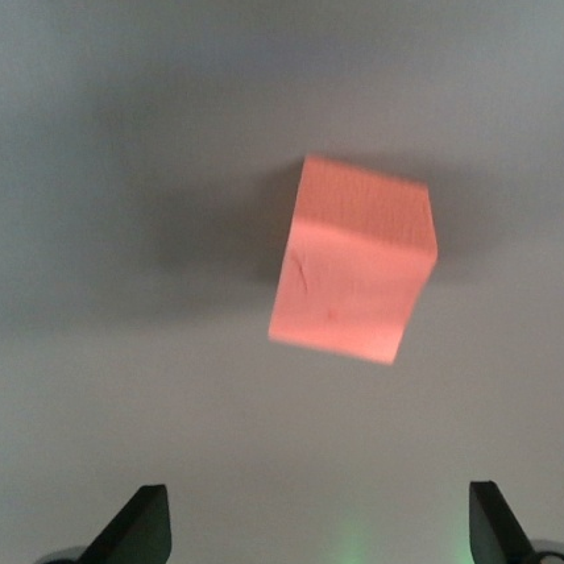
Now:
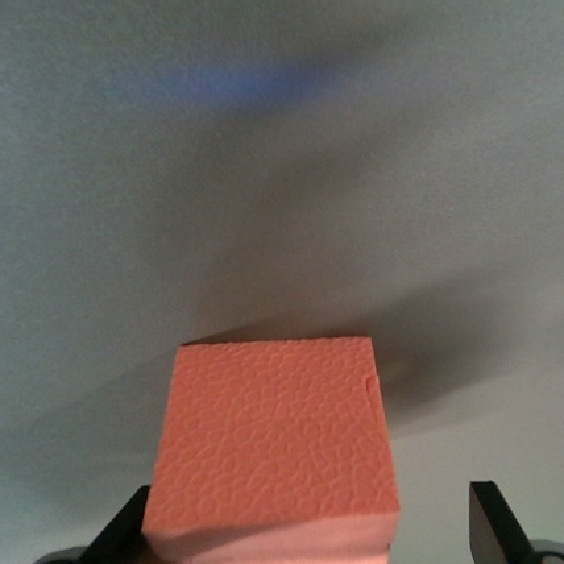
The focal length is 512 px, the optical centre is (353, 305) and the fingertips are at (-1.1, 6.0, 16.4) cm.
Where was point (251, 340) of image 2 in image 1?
[354, 164]
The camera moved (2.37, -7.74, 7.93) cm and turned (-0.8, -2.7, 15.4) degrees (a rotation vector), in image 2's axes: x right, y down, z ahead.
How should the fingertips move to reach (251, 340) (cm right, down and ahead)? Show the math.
Match in image 1: (354, 164)
Lens distortion: small
Without the rotation = (354, 164) rotated by (0.8, 2.7, -15.4) degrees = (339, 158)
Disparity in y = 158 - 340 = -182 px
Pixels from centre = 158 - 305 = -147 px
Depth = (focal length × move down - pixels from centre × move ahead) / disparity = (512 × (-7.74) - (-147) × 7.93) / (-182) = (-3962.88 - (-1165.71)) / (-182) = -2797.17 / (-182) = 15.4 cm
Right of the camera = (x - centre x) × depth / focal length = (251 - 353) × 15.4 / 512 = -3.1 cm
Down from the camera = (y - centre y) × depth / focal length = (340 - 305) × 15.4 / 512 = 1.1 cm
From the fingertips = (right, down, depth) - fingertips = (-3.1, 1.1, 15.4) - (-1.1, 6.0, 16.4) = (-2.0, -4.9, -1.0) cm
Between the fingers? no
